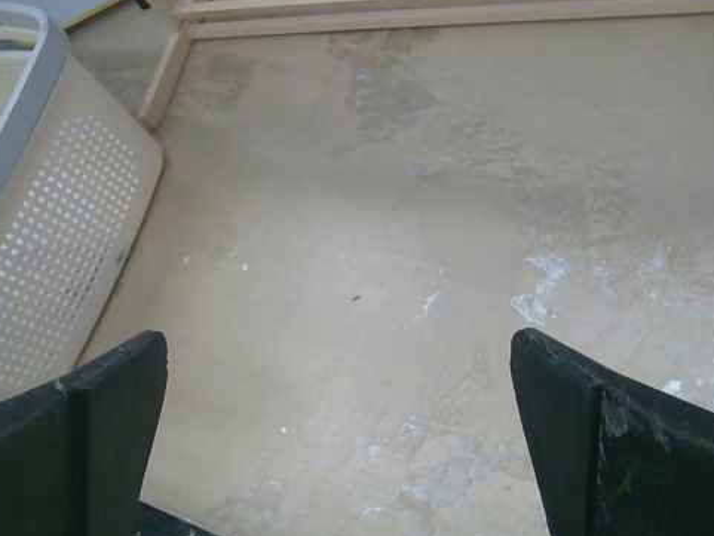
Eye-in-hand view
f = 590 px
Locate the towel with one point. This photo doesn't show any towel.
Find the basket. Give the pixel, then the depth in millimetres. [36, 226], 501 mm
